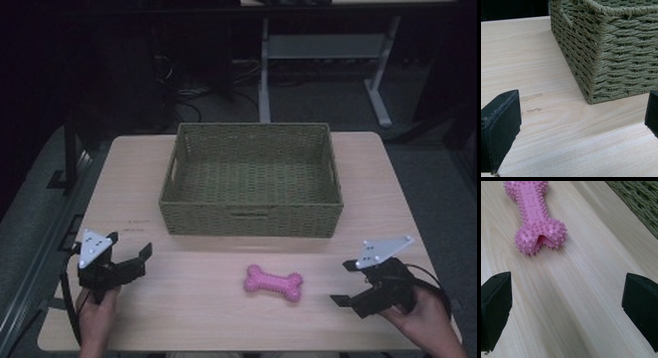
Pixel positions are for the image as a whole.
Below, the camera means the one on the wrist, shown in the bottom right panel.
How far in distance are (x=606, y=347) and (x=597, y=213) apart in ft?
0.52

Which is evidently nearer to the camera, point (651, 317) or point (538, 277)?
point (651, 317)

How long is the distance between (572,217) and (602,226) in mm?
41

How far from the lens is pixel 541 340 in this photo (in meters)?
0.15

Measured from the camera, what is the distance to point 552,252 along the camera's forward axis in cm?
18.9

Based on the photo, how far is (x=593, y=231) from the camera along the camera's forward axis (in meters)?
0.20

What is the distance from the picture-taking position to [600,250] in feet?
0.64

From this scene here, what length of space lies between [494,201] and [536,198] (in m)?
0.07

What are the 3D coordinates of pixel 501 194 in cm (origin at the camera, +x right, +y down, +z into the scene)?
(-9.8, -10.8, 22.0)

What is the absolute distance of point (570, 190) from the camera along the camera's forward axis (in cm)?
22.9

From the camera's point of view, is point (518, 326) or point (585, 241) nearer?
point (518, 326)

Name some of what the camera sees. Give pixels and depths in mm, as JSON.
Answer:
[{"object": "toy", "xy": [536, 216], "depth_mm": 175}]

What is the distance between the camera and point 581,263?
18.6 cm

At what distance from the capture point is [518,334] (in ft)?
0.50

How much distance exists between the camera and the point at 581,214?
0.21 m

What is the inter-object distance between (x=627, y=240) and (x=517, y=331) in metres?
0.16

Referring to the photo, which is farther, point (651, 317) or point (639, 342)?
point (639, 342)

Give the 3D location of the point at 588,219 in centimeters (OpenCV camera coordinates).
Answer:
(2.5, -6.4, 21.1)
